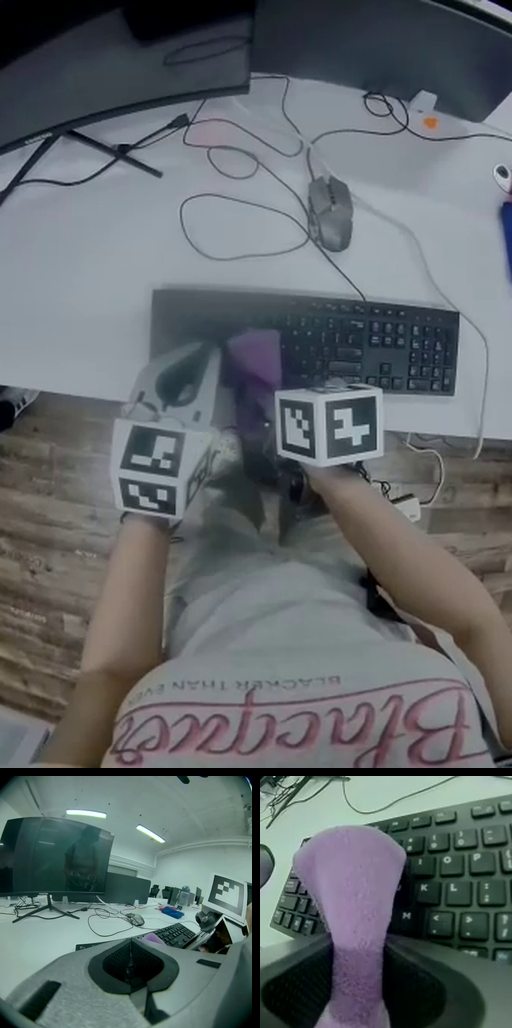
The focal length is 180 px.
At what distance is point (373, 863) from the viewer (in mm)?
108

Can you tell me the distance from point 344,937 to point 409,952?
0.121 ft

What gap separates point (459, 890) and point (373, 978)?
74 mm

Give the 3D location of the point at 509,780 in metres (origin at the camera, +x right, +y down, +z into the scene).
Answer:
(0.132, -0.113, 0.145)

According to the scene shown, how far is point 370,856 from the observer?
108 millimetres

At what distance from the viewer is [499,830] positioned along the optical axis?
4.33 inches

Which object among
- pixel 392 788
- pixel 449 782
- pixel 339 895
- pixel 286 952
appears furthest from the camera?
pixel 392 788

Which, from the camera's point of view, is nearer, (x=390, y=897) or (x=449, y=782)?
(x=390, y=897)

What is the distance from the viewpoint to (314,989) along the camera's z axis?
0.310 feet

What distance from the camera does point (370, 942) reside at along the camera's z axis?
0.350 feet

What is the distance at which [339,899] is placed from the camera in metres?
0.107

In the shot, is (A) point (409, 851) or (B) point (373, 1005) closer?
(B) point (373, 1005)

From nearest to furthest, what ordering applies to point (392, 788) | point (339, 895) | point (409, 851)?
point (339, 895)
point (409, 851)
point (392, 788)

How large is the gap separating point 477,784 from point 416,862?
0.124m

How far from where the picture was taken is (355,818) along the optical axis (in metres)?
0.249

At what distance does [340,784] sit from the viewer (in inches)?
13.12

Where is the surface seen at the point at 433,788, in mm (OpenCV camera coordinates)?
(63, -133, 194)

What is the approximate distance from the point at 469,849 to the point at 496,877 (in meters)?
0.027

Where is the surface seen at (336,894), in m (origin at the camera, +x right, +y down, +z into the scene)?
(-0.029, -0.004, 0.108)

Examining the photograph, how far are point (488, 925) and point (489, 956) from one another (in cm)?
1.6

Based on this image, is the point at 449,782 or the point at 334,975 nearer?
the point at 334,975

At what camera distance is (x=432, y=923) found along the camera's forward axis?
11.8 centimetres
